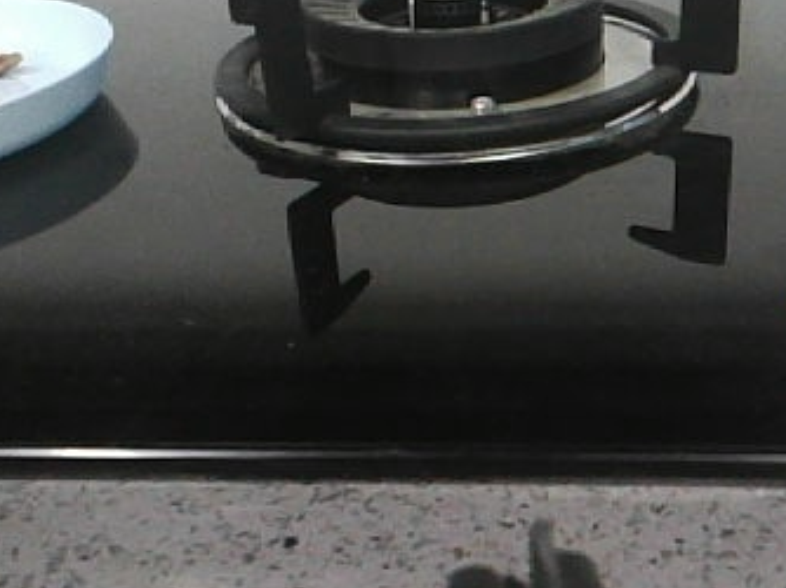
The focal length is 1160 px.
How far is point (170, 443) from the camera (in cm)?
24.0
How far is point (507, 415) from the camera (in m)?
0.243
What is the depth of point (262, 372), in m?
0.262
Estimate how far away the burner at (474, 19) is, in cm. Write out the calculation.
True size: about 15.4 cm
Edges: (252, 35), (738, 1)
Size in the image = sqrt((738 - 252)^2 + (35 - 1)^2) = 487 px
Depth = focal length * true size / size in the image = 1160 * 15.4 / 487 = 36.7 cm
